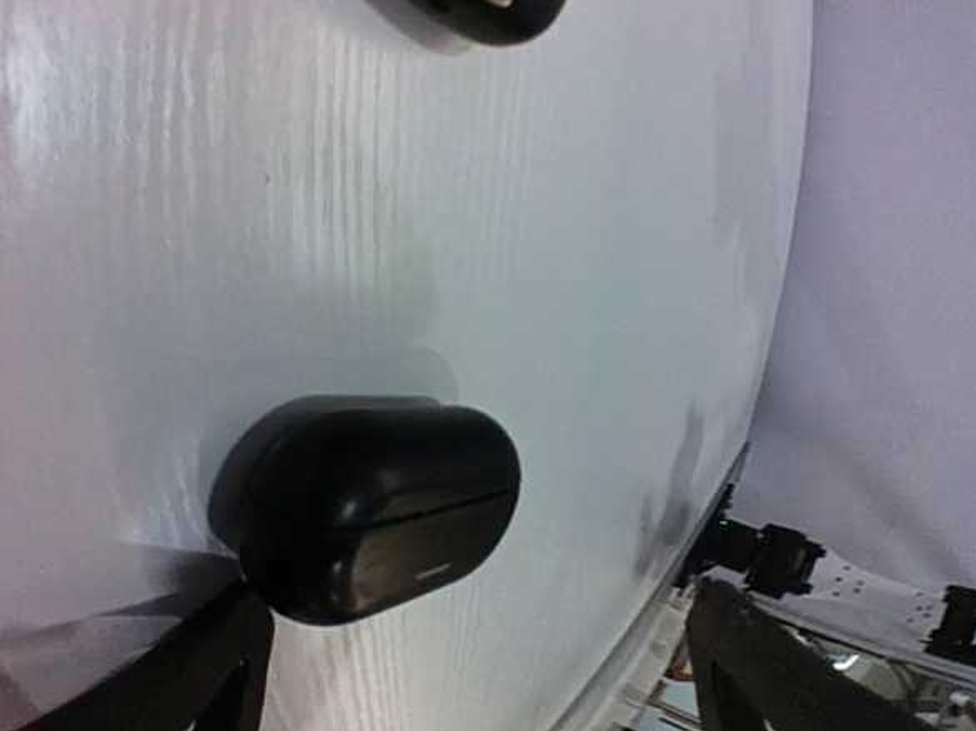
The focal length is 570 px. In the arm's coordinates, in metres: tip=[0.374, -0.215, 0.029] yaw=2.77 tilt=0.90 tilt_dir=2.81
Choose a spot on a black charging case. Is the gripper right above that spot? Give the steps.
Black charging case: at (373, 507)
Going straight down, the gripper lands at: (427, 586)
Offset right in the image ≈ -0.009 m
Offset up in the image ≈ 0.026 m
Image right, in the arm's axes = (cos(yaw), sin(yaw)) = (cos(2.77), sin(2.77)) = (-0.932, 0.363)
Image up, in the arm's axes = (-sin(yaw), cos(yaw)) = (-0.363, -0.932)
Move = offset right * image right + offset up * image up = -0.009 * (-0.932, 0.363) + 0.026 * (-0.363, -0.932) = (-0.001, -0.027) m
New position = tip + move = (0.374, -0.215) + (-0.001, -0.027) = (0.373, -0.242) m
Distance to move = sqrt((-0.001)^2 + (-0.027)^2) = 0.027 m
Lined up (within 0.02 m)? 0.027 >= 0.02, so no
